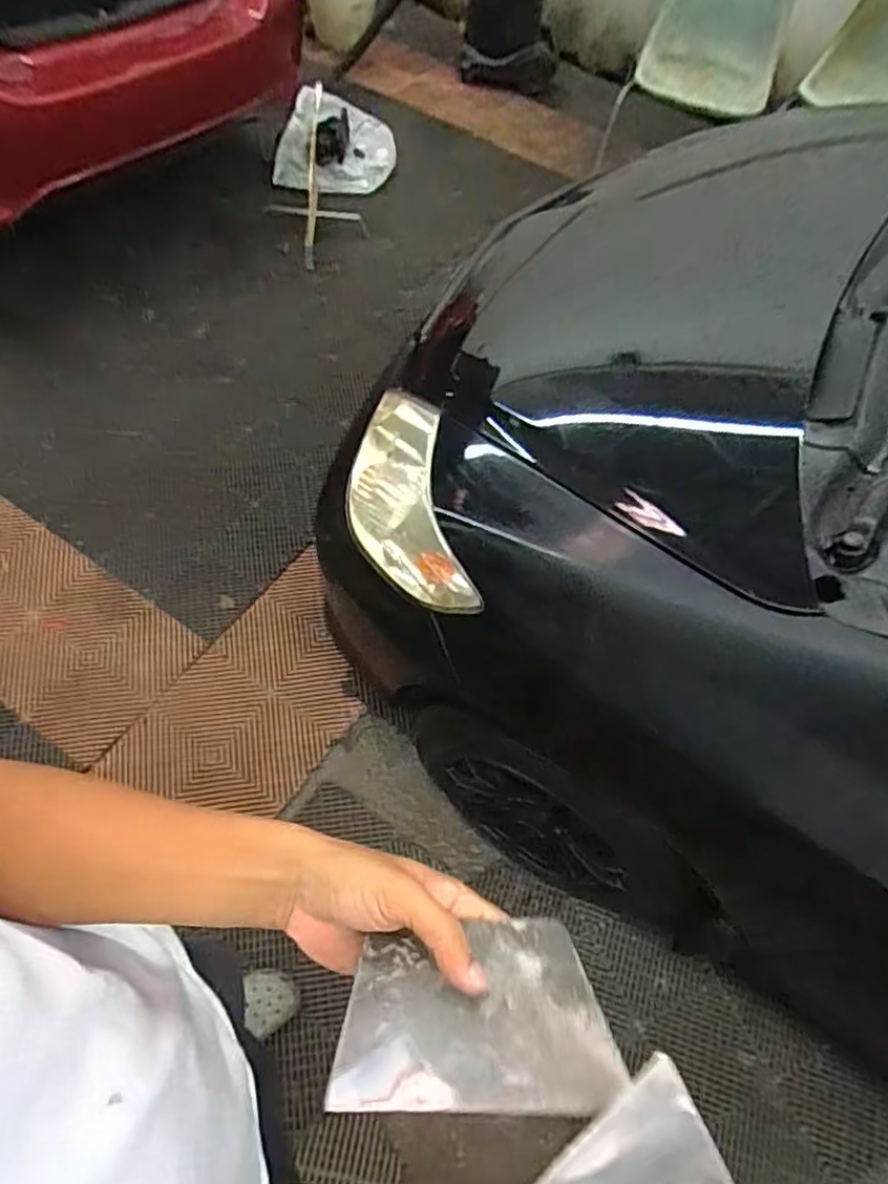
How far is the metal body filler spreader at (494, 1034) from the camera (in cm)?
34.9
